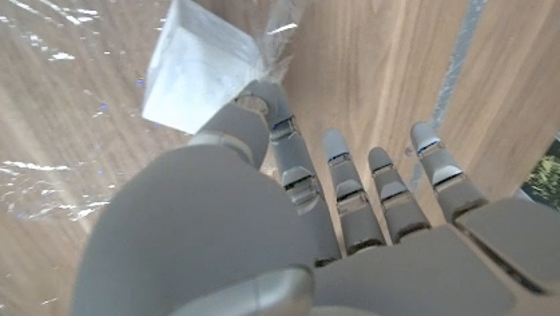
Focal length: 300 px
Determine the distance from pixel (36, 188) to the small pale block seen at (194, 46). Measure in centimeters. 18 centimeters
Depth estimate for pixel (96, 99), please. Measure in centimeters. 22 centimeters
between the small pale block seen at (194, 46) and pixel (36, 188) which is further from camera Pixel (36, 188)
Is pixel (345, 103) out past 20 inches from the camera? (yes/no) No
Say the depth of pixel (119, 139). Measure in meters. 0.25 meters
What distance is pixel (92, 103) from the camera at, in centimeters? 23 centimeters
